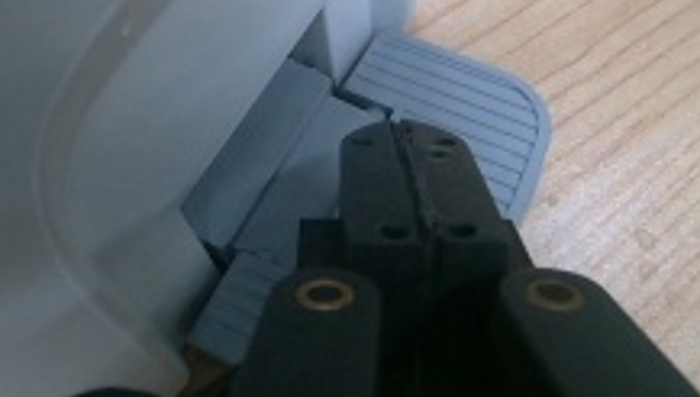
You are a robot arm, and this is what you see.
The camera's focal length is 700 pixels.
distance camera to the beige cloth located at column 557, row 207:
not in frame
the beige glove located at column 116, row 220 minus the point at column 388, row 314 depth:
can't see any beige glove
the grey pedal located at column 466, row 104 camera depth:
13 cm
